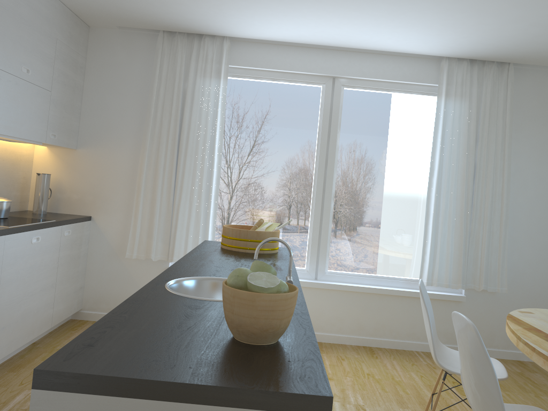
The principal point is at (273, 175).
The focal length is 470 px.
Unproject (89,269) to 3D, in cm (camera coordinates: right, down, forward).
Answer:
(-170, 87, 436)

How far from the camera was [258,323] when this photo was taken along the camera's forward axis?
1181 millimetres

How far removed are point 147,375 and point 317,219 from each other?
139 inches

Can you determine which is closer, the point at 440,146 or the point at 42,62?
the point at 42,62

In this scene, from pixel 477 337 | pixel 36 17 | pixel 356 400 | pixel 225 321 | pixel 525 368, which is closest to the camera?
pixel 225 321

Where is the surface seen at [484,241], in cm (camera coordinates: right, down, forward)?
(190, 59, 428)

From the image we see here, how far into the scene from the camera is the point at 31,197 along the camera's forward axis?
437 centimetres

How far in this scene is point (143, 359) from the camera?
1044 mm

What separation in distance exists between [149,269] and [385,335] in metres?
2.25

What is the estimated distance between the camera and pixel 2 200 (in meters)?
3.47

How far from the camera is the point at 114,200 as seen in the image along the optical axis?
4.37 meters

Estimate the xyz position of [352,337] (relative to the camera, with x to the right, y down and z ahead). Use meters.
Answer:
(0.72, 1.48, 4.34)

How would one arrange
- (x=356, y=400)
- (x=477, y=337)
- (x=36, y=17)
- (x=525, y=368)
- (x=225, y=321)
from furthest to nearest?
1. (x=525, y=368)
2. (x=36, y=17)
3. (x=356, y=400)
4. (x=477, y=337)
5. (x=225, y=321)

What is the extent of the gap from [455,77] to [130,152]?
121 inches

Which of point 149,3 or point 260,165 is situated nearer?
point 149,3

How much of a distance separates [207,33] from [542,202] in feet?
11.3

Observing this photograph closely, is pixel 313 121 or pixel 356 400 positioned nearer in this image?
pixel 356 400

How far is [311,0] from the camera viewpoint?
11.0ft

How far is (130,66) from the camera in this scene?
14.5 feet

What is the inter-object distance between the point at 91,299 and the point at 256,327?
3.64 m

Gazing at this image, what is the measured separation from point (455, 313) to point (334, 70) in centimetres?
285

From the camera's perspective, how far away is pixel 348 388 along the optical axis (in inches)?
132

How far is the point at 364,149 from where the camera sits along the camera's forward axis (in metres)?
4.49
